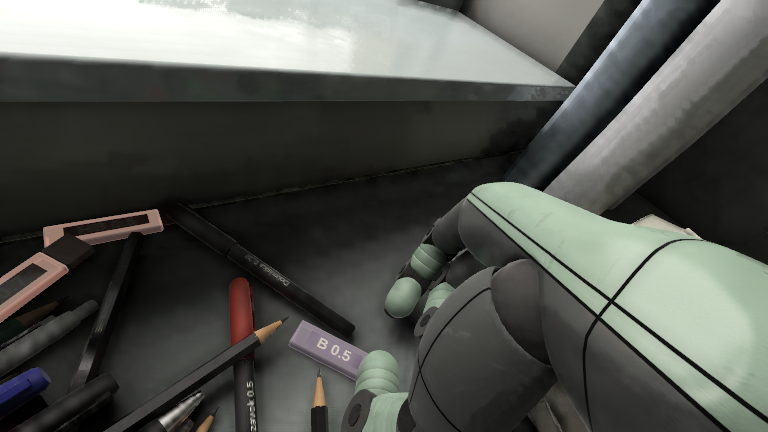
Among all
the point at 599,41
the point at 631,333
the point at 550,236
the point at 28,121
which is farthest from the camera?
the point at 599,41

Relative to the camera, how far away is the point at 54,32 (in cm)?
11.8

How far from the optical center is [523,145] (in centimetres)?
47.7

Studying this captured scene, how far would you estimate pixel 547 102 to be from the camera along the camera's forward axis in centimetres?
42.0

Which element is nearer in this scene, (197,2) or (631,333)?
(631,333)

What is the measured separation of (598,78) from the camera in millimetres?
301

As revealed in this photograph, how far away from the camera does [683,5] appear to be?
0.26 m

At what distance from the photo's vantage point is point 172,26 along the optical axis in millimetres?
150

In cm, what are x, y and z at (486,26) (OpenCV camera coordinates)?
(13.2, -24.4, 42.5)

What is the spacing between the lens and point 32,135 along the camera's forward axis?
14.7cm

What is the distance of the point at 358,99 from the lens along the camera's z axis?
196 mm

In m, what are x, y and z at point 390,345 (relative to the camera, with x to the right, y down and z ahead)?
(0.004, 0.079, 0.202)

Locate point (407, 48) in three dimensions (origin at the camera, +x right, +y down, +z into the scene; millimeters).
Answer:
(18, -126, 249)

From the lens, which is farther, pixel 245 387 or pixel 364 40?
pixel 364 40

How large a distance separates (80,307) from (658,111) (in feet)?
1.37

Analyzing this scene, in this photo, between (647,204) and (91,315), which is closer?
(91,315)

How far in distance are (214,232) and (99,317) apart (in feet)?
0.21

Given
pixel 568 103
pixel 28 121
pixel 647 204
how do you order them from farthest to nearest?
1. pixel 647 204
2. pixel 568 103
3. pixel 28 121

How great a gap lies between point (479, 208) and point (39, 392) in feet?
0.59

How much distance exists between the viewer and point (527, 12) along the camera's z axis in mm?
384

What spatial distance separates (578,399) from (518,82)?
279 mm

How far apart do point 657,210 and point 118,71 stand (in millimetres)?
631

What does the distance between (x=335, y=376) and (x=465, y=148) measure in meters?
0.29
